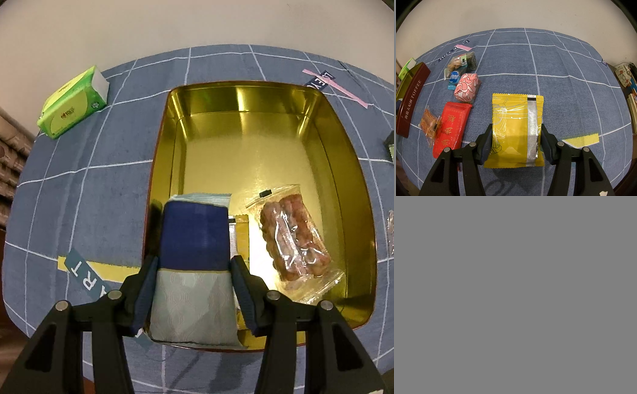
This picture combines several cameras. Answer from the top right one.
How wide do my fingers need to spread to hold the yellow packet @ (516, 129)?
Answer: 2.3 inches.
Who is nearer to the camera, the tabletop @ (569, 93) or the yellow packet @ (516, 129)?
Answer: The yellow packet.
